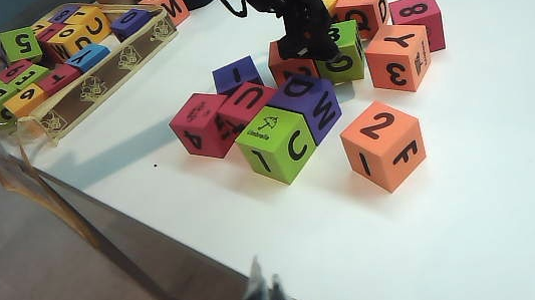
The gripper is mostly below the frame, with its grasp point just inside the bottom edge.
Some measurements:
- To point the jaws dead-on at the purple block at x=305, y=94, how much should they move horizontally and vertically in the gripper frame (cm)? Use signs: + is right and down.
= [-0.3, 14.4]
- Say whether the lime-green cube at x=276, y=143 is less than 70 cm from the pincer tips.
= yes
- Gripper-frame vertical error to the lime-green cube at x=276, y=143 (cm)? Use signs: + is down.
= 16.4
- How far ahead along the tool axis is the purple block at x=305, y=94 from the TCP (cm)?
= 34.1
